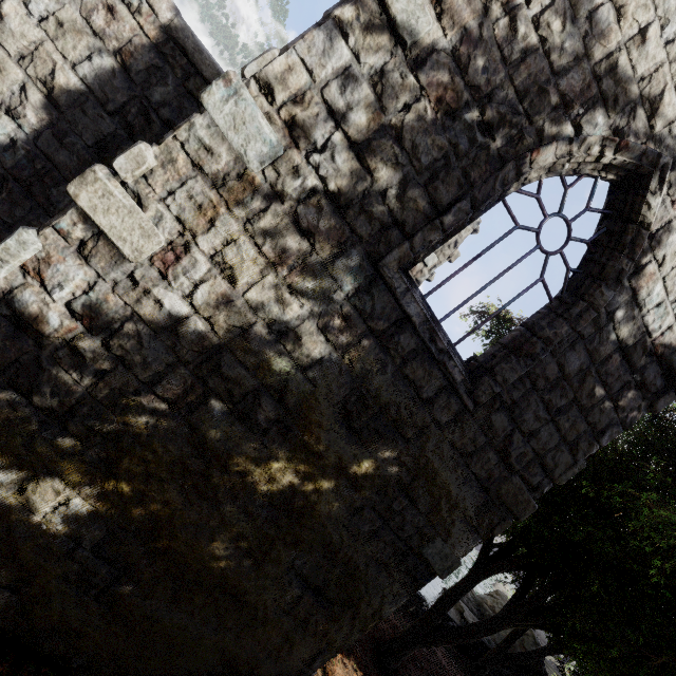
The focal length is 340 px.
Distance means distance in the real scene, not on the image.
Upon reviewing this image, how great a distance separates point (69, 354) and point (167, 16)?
3650 millimetres

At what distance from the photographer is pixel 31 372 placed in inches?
118

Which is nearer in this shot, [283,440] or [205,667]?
[283,440]

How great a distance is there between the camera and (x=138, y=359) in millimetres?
3160

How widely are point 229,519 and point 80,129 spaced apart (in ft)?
15.0

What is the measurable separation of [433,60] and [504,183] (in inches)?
51.7

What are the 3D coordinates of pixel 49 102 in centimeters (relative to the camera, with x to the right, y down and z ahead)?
(-305, -248, 357)

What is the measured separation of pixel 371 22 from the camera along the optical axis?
2.88 m

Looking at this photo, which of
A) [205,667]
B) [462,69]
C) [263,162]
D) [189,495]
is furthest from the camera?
[205,667]

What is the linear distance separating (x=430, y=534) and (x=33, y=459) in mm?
4488

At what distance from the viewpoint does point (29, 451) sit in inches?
124

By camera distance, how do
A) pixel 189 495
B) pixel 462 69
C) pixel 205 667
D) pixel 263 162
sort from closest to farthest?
pixel 263 162 < pixel 462 69 < pixel 189 495 < pixel 205 667

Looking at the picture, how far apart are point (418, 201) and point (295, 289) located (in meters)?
1.50

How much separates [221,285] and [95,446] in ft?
6.50

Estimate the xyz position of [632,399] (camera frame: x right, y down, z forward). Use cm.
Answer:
(399, 84, 459)

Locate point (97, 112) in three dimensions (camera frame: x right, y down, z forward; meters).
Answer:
(-2.61, -2.45, 3.67)

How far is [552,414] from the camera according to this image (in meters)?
4.36

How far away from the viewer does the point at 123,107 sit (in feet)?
12.2

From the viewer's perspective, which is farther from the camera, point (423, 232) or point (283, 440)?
point (283, 440)

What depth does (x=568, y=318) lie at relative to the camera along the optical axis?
402 centimetres

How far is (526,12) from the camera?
3.12 m

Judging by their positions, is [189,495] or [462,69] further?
[189,495]

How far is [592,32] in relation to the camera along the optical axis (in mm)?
3285
